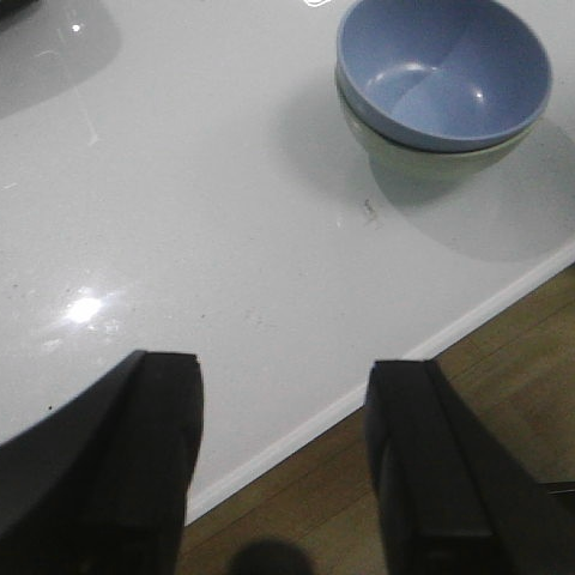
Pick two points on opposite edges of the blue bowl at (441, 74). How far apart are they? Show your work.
Real span ≈ 13.2 cm
Opposite edges: (337, 76), (550, 76)
Apparent span = 550 − 337 = 213 px
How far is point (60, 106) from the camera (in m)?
0.453
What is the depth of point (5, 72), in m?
0.475
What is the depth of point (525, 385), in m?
1.080
